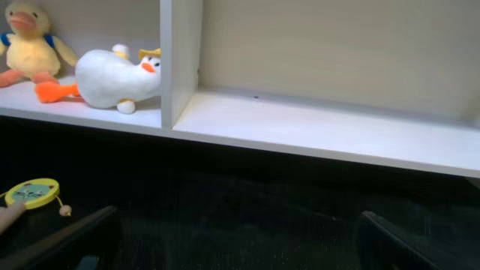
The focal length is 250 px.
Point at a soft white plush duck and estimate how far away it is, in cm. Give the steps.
Location: (115, 82)
Endpoints: (96, 107), (102, 50)
Size in the image = √((102 − 96)² + (107 − 50)²) = 57 px
Physical size ≈ 7.4 cm
Depth = focal length × physical size ÷ size in the image = 250 × 7.4 ÷ 57 = 32.5 cm
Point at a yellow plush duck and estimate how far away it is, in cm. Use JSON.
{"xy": [32, 59], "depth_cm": 36.7}
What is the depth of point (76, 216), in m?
0.281
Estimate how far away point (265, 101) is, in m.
0.443
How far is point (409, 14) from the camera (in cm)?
41.7
